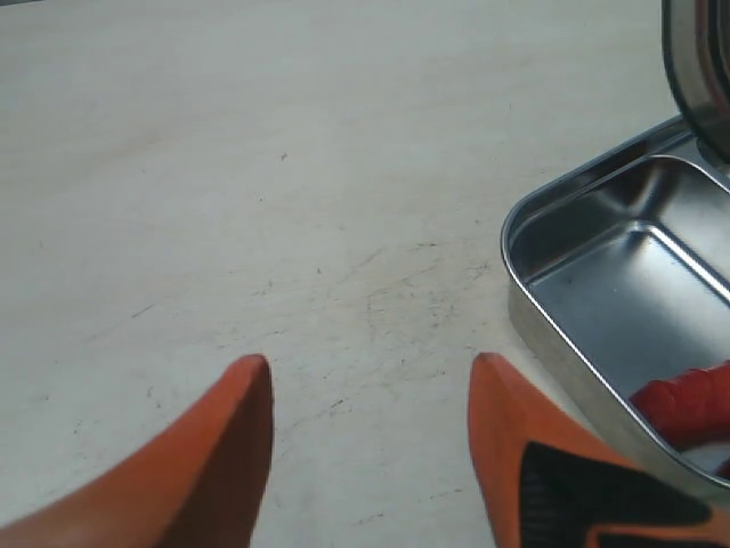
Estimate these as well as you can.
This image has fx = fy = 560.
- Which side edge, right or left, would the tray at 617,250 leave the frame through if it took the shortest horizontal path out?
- right
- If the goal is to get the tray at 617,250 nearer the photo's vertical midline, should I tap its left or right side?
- right
